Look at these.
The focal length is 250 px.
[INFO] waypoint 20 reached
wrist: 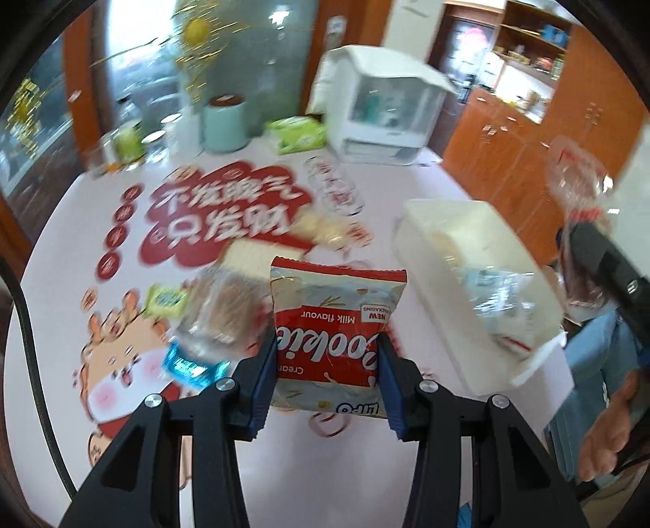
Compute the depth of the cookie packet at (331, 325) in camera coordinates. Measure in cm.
about 10.5 centimetres

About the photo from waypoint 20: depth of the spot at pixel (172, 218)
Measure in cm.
about 36.2 centimetres

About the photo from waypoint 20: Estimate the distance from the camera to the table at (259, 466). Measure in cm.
about 19.2 centimetres

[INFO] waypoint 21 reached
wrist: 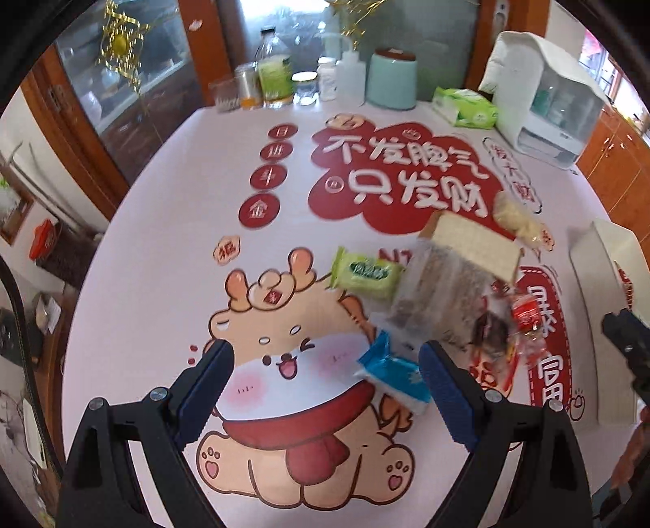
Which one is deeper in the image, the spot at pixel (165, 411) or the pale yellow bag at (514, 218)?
the pale yellow bag at (514, 218)

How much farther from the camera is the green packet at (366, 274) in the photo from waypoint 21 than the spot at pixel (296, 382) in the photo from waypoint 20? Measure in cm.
12.9 centimetres

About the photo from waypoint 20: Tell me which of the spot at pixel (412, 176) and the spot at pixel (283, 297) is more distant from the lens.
the spot at pixel (412, 176)

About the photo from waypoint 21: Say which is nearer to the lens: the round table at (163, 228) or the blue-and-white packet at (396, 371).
the blue-and-white packet

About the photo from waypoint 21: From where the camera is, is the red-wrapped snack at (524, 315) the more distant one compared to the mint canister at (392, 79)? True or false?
false

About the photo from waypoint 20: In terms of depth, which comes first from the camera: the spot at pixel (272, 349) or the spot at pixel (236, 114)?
the spot at pixel (272, 349)

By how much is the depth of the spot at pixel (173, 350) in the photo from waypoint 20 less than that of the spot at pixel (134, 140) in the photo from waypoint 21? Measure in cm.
65.8 centimetres

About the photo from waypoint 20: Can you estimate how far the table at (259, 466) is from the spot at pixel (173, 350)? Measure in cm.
about 15.1 centimetres

